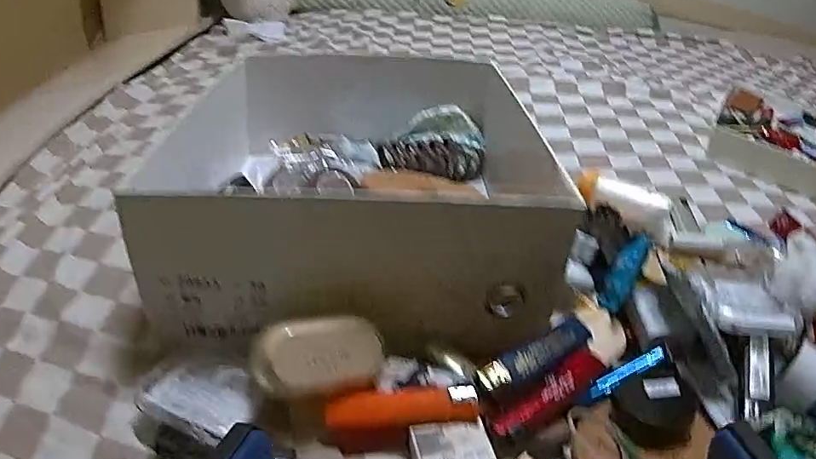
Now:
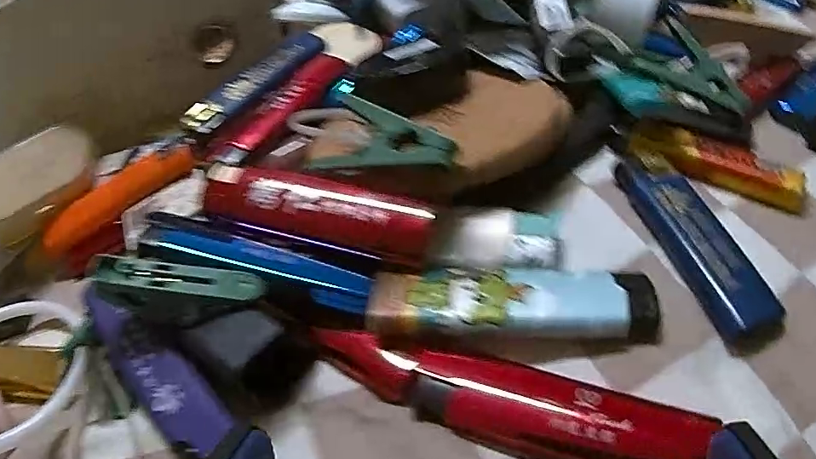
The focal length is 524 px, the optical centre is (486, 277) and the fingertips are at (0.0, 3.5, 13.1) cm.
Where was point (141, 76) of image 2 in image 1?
[439, 301]
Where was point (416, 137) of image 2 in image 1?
out of view
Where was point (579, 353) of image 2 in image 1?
out of view
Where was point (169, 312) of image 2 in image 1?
out of view
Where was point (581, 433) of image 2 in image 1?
out of view
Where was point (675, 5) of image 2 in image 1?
out of view
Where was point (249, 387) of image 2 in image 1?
out of view
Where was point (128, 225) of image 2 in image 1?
[413, 441]
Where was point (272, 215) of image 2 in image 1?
out of view
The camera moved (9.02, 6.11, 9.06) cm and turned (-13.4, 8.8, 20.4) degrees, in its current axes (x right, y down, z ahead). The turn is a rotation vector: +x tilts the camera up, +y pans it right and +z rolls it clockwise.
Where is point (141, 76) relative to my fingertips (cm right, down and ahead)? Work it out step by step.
Match in image 1: (439, 301)
Lens distortion: too large to triangulate
Depth ≈ 20.1 cm
Right of the camera ≈ -16.8 cm
Down from the camera ≈ -9.8 cm
Offset = (right, down, depth) - fingertips = (-16.8, -9.8, 20.1) - (0.0, 3.5, 13.1) = (-16.8, -13.3, 7.0) cm
Between the fingers? no
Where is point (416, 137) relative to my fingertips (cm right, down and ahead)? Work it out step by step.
Match in image 1: out of view, so can't triangulate
Depth ≈ 15.3 cm
Right of the camera = (x - centre x) · depth / focal length = (416 - 486) · 15.3 / 524 = -2.0 cm
Down from the camera = (y - centre y) · depth / focal length = (137 - 277) · 15.3 / 524 = -4.1 cm
Offset = (right, down, depth) - fingertips = (-2.0, -4.1, 15.3) - (0.0, 3.5, 13.1) = (-2.0, -7.6, 2.2) cm
Between the fingers? no
